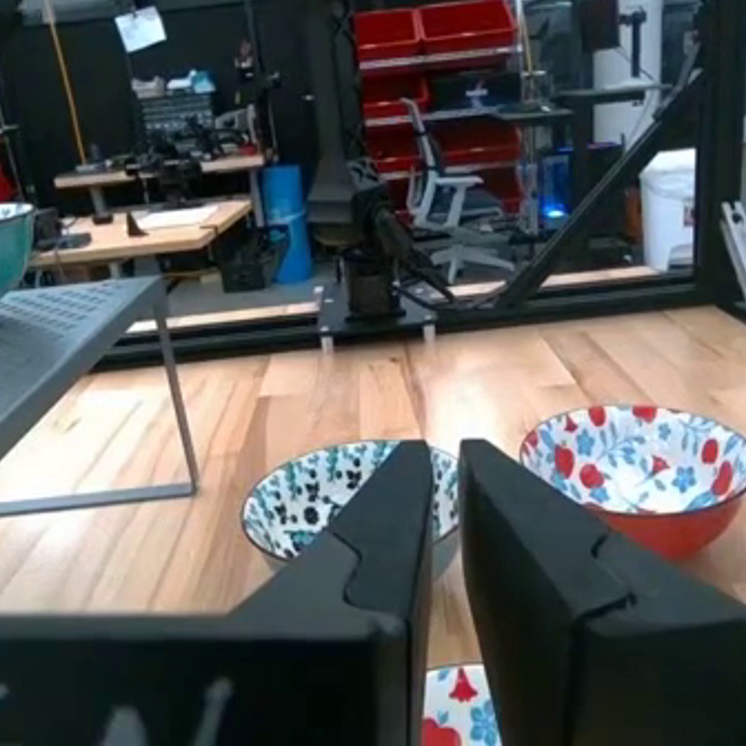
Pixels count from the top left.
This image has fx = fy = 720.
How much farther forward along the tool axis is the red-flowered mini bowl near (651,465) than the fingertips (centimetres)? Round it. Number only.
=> 28
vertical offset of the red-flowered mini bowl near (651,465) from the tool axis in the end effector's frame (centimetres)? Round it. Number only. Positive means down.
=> +15
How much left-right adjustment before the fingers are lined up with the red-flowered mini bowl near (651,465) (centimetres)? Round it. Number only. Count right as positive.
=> +15
